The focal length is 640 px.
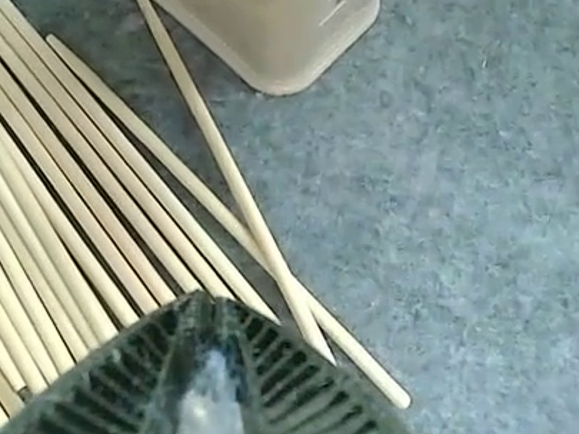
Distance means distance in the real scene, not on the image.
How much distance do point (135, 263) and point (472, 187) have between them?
5.20 inches

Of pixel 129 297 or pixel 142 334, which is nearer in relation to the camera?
pixel 142 334

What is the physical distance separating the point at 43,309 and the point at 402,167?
0.14m

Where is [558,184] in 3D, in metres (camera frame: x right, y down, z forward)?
(0.105, -0.013, 0.260)

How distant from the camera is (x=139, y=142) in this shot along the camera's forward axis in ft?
0.80

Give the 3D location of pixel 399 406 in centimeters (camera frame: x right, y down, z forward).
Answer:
(3.7, 6.5, 22.6)

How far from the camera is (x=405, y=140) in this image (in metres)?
0.26

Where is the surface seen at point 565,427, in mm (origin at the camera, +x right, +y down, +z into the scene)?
(96, 73, 235)

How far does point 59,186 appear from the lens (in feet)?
0.76

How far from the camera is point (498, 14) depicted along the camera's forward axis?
279mm

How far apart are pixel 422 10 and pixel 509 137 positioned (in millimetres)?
66

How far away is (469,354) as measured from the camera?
0.24m

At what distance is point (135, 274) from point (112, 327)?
0.77 inches

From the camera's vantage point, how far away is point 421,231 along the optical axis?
0.25 meters

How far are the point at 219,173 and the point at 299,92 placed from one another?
0.157 feet

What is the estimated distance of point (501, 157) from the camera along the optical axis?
26.0 cm

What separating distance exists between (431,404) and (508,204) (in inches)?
3.23

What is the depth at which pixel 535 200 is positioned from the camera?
0.26 metres

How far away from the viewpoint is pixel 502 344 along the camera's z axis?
240mm

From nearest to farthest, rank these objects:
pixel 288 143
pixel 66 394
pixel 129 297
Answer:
1. pixel 66 394
2. pixel 129 297
3. pixel 288 143

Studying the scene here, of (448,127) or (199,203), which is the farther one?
(448,127)

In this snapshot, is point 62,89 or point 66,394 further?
point 62,89

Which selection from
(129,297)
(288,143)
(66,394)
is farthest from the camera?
(288,143)
